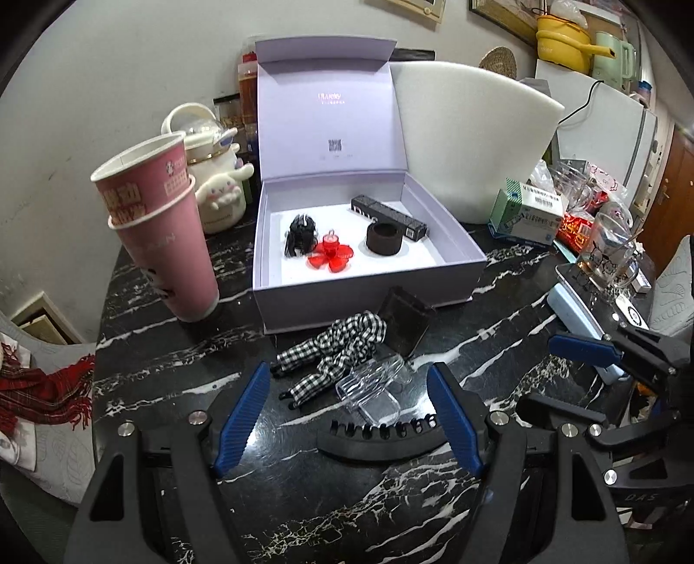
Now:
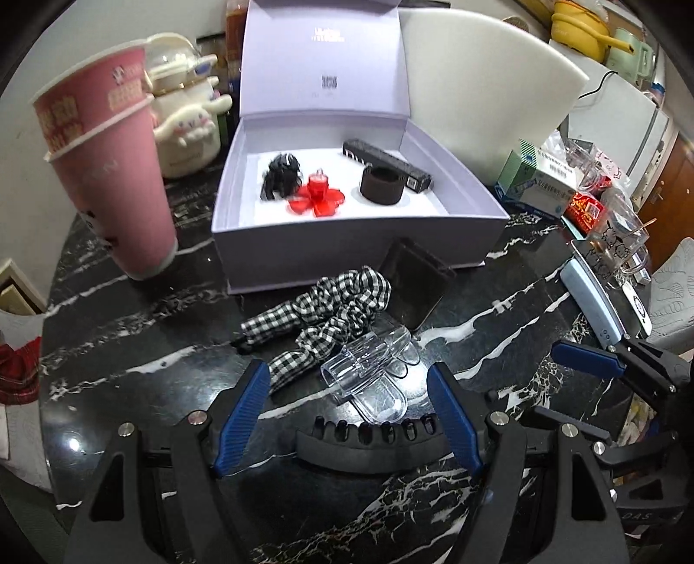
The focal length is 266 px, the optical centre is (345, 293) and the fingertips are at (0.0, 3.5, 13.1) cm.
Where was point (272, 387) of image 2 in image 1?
[300, 399]
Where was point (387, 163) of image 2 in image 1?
[388, 217]
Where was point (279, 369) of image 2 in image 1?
[305, 386]
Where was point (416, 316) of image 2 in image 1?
[409, 346]
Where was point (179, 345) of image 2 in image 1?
[226, 372]
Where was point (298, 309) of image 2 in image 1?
[318, 344]
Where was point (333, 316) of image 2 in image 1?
[343, 348]
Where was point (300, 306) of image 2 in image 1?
[319, 342]
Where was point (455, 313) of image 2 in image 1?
[443, 341]
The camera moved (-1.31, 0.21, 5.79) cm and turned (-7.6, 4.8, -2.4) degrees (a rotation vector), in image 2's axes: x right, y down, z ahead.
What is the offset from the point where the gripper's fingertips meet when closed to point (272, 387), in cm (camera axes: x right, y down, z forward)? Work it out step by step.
In image 1: (300, 399)
Lens distortion: too large to triangulate
Depth by eye ~ 13.4 cm
Right of the camera ~ -3.9 cm
Down from the camera ~ 5.1 cm
Offset = (right, down, depth) - fingertips = (-3.9, 5.1, 13.4) - (0.0, 3.5, 13.1) = (-3.9, 1.6, 0.3) cm
Would closing now pinch that exact spot? maybe
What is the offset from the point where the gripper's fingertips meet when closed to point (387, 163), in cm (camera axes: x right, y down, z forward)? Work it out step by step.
In image 1: (388, 217)
Lens distortion: too large to triangulate
Depth by eye ~ 27.8 cm
Right of the camera ~ 4.8 cm
Down from the camera ~ -14.9 cm
Offset = (right, down, depth) - fingertips = (4.8, -14.9, 27.8) - (0.0, 3.5, 13.1) = (4.8, -18.4, 14.7) cm
Would closing now pinch that exact spot? no
